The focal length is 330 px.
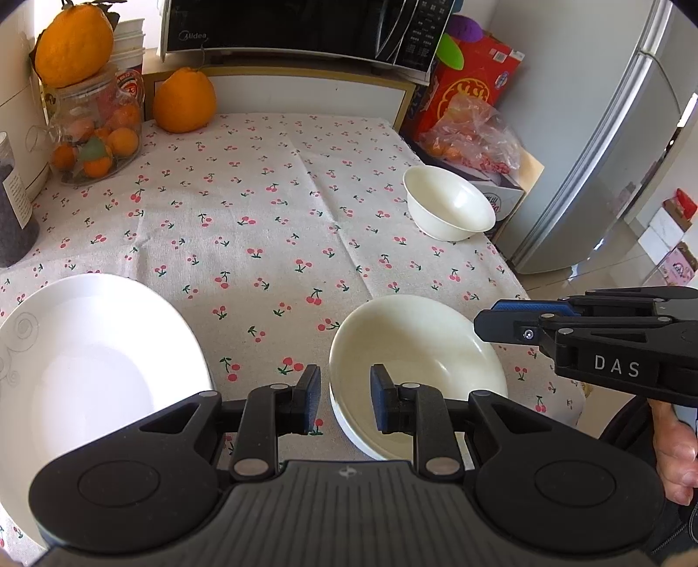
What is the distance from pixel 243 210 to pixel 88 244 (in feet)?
0.526

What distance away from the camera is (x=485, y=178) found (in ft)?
2.257

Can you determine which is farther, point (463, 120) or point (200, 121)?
point (463, 120)

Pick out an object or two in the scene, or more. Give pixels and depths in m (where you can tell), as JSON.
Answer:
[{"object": "fridge", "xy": [611, 130]}, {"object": "cream bowl", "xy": [418, 349], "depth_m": 0.192}, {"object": "microwave", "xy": [301, 26], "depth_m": 0.349}]

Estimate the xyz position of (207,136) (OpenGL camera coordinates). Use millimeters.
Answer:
(-188, 217, -376)

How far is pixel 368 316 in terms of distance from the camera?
178 millimetres

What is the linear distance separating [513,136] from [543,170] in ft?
0.412

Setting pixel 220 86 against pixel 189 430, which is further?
pixel 220 86

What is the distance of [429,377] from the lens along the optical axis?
189mm

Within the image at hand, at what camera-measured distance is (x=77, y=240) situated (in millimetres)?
226

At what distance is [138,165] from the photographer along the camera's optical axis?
0.306 meters

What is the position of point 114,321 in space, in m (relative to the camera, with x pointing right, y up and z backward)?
(-0.143, -0.016, -0.163)

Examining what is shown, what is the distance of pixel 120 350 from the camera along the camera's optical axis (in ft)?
0.531

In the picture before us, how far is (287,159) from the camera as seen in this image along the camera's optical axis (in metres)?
0.380

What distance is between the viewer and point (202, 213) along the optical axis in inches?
11.22

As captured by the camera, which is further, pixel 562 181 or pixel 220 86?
pixel 562 181

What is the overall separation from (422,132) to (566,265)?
67.8cm

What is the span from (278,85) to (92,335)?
478 mm
